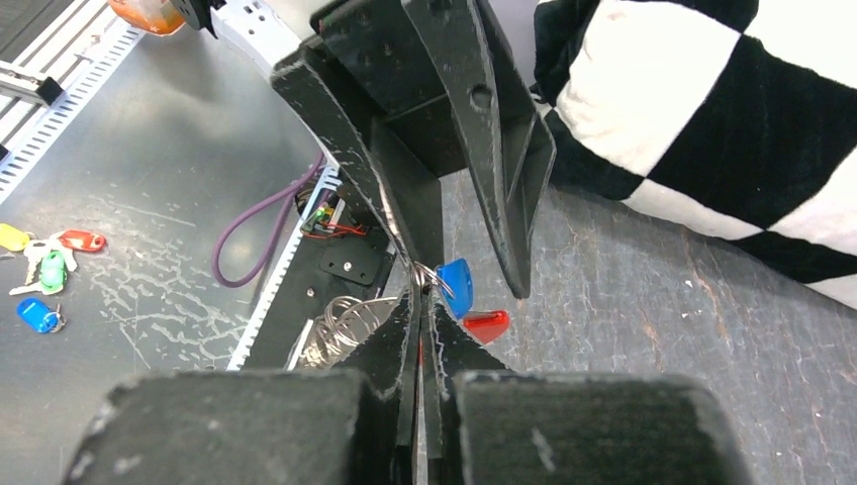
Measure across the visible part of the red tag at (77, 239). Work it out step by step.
Actual span ≈ 5.1 cm
Opposite edges: (59, 237), (105, 244)
Span in pixels = √((105 − 59)² + (244 − 237)²) = 47 px
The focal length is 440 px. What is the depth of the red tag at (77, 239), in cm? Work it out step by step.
Distance = focal length × actual span ÷ span in pixels = 440 × 5.1 ÷ 47 = 47.7 cm
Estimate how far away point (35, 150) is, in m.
0.549
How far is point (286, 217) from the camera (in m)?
0.551
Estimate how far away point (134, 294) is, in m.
0.492
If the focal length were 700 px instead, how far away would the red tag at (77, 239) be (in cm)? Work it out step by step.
Distance = focal length × actual span ÷ span in pixels = 700 × 5.1 ÷ 47 = 76.0 cm
